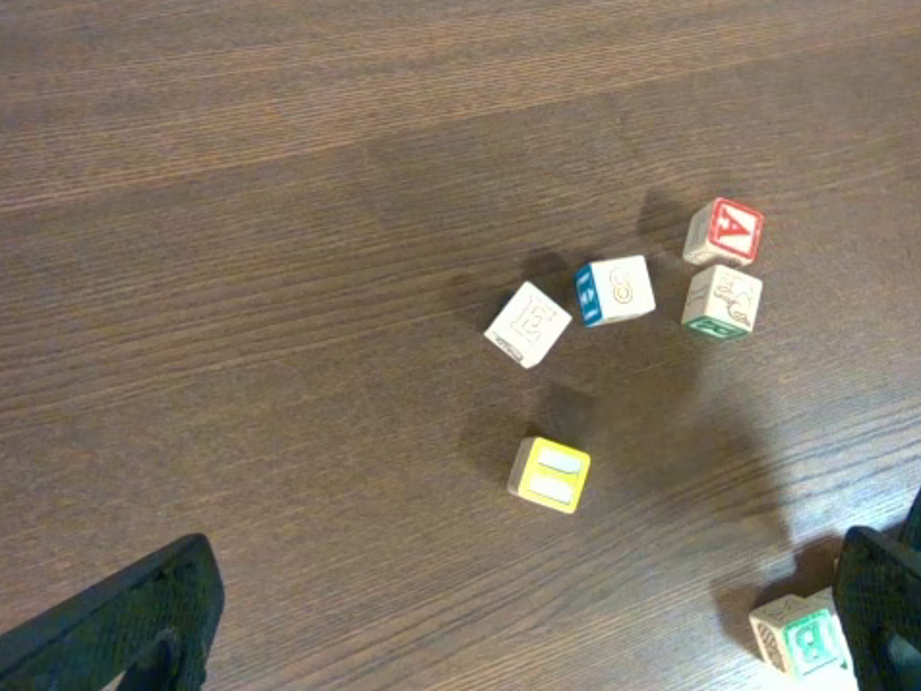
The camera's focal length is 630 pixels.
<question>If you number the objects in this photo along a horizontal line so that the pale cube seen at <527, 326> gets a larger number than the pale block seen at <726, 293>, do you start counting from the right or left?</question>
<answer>Right</answer>
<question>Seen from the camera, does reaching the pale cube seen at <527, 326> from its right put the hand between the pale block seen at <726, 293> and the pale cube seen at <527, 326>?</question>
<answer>Yes</answer>
